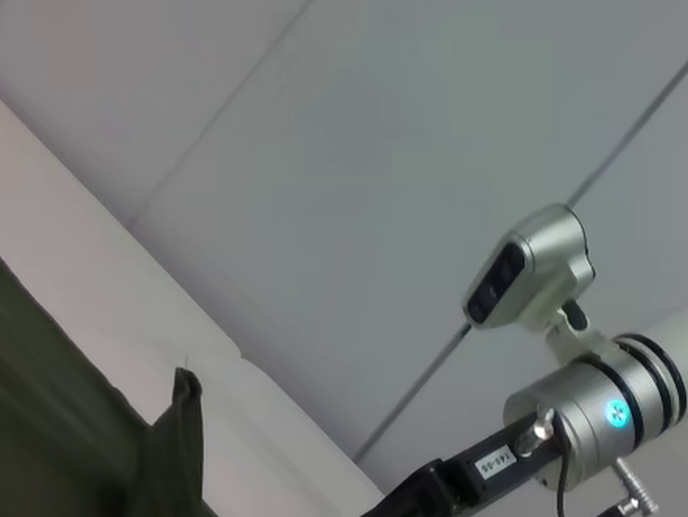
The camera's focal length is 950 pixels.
I want to know how far the spot at 408,471 is from the camera. Use cm.
91.1

I want to know how far the spot at 153,474 is from the camera. Use cm.
50.2

I want to know how far the spot at 103,61 is from the camera. Use cm.
109.7

